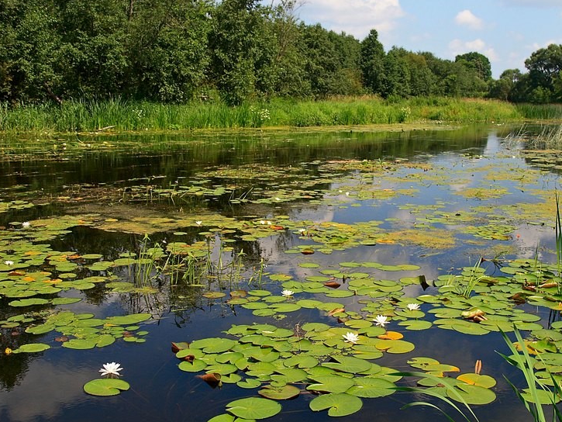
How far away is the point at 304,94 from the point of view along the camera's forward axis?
32377 mm

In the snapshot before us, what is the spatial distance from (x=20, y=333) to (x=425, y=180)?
21.1 feet

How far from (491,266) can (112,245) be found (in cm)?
301

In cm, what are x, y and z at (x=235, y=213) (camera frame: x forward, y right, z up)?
(571, -47, -3)

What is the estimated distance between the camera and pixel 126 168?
355 inches

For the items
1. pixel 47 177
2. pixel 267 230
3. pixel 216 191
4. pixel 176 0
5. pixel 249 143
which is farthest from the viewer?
pixel 176 0

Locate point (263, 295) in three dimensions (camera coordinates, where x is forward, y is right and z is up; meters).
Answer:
(3.33, -0.10, -0.52)

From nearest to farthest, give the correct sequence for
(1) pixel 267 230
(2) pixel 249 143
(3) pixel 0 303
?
(3) pixel 0 303 → (1) pixel 267 230 → (2) pixel 249 143

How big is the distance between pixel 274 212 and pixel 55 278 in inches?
101

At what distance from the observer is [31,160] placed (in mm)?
9767

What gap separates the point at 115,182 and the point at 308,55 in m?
30.9

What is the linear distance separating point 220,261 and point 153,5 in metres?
19.3

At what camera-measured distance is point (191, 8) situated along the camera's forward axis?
21152mm

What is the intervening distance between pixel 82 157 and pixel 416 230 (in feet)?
24.7

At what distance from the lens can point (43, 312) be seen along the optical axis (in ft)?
10.3

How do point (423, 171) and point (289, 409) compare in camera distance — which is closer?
point (289, 409)

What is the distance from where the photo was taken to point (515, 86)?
70.4 m

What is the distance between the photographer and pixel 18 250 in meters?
4.29

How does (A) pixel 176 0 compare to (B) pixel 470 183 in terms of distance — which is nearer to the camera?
(B) pixel 470 183

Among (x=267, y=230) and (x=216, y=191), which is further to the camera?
(x=216, y=191)

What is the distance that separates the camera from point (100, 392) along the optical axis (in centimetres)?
227

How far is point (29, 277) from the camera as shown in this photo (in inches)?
145

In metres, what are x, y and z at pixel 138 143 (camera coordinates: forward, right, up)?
(13.41, -3.42, 1.64)
